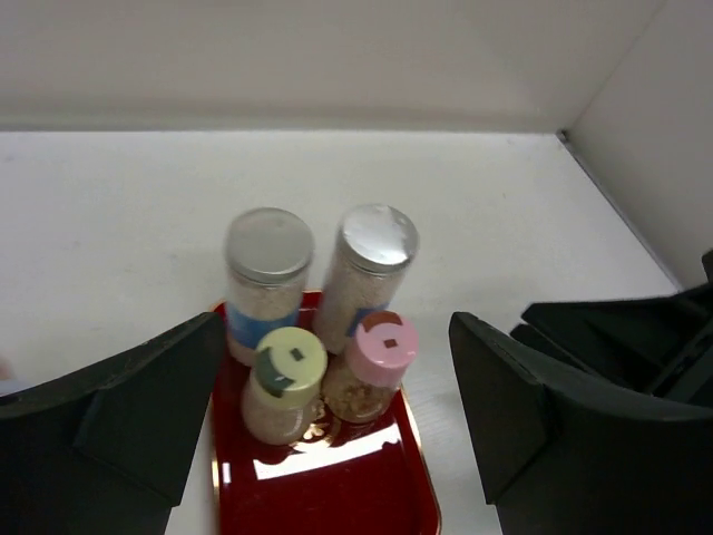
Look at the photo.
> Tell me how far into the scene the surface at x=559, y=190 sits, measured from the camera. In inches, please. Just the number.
26.0
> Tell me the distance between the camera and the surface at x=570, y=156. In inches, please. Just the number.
28.4
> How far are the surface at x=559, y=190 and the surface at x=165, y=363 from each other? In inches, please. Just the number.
26.8
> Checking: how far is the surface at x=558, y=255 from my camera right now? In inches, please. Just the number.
22.5
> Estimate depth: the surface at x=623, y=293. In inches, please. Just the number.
22.0
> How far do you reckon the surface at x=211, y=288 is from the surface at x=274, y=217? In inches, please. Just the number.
6.5
